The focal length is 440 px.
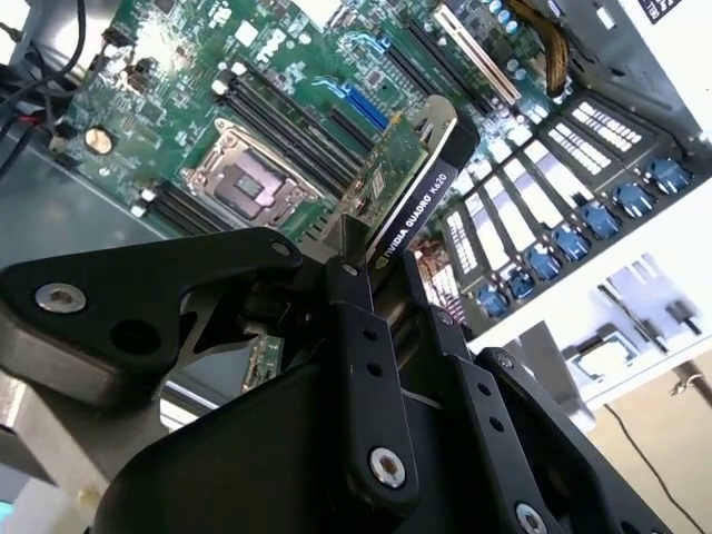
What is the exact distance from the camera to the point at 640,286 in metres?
0.442

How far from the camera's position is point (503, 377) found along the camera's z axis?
10.7 cm

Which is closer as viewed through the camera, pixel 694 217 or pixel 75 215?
pixel 694 217

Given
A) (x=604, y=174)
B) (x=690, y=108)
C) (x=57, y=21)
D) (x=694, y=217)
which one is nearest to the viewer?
(x=690, y=108)

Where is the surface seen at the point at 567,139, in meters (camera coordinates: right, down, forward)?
(0.151, -0.090, 0.309)

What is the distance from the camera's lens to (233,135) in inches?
13.75

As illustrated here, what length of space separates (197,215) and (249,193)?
0.054 metres

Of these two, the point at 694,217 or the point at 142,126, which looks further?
the point at 142,126

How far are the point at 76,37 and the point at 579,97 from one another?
1.247 feet

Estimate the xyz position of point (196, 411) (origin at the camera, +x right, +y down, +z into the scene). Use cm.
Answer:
(-11.3, 10.4, 31.3)

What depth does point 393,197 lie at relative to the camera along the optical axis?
134 millimetres

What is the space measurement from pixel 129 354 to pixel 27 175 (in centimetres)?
36.1

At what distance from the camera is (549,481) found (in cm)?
8.9

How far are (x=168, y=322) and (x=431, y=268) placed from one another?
329mm

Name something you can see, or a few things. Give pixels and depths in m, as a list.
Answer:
- motherboard (168, 67): 0.325 m
- gpu (411, 187): 0.130 m

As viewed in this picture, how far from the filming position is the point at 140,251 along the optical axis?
82 millimetres

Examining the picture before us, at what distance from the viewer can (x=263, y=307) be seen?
0.349 feet

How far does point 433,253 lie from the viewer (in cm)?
38.6
